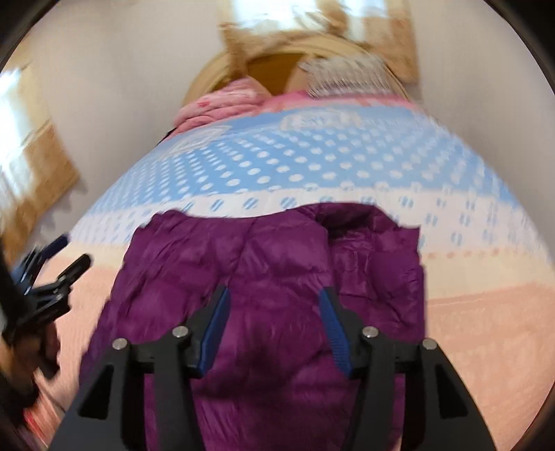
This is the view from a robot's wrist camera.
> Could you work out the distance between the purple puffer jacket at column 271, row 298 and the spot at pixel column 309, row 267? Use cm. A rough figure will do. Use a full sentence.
The real-world distance between the purple puffer jacket at column 271, row 298 and the spot at pixel column 309, row 267 is approximately 4 centimetres.
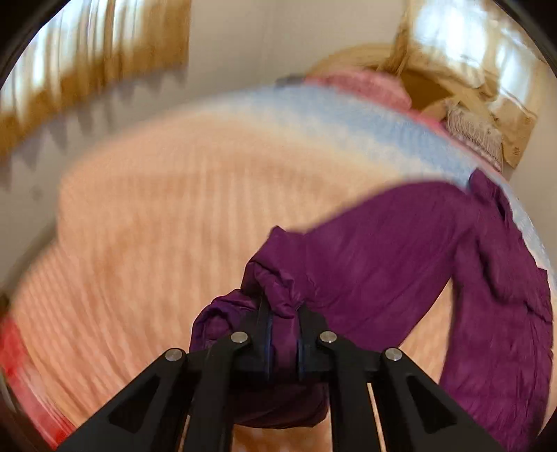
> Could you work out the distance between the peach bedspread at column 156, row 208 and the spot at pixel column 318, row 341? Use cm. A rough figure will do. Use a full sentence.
The real-world distance between the peach bedspread at column 156, row 208 and the spot at pixel column 318, row 341 is approximately 21 centimetres.
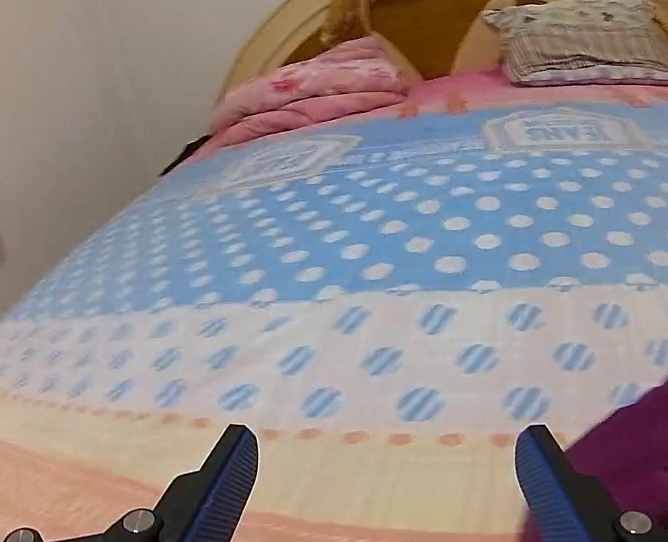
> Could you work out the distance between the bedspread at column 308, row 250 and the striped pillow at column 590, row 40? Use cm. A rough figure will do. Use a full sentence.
The real-world distance between the bedspread at column 308, row 250 and the striped pillow at column 590, row 40 is approximately 116 centimetres.
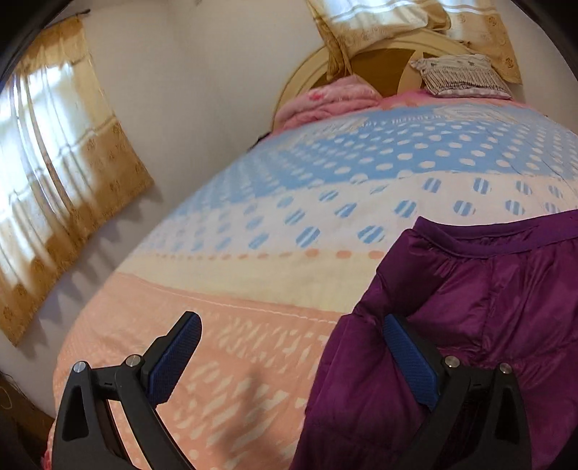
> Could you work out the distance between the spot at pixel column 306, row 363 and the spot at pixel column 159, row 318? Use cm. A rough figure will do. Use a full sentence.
The real-world distance between the spot at pixel column 306, row 363 and the spot at pixel column 159, row 318 is approximately 21 centimetres.
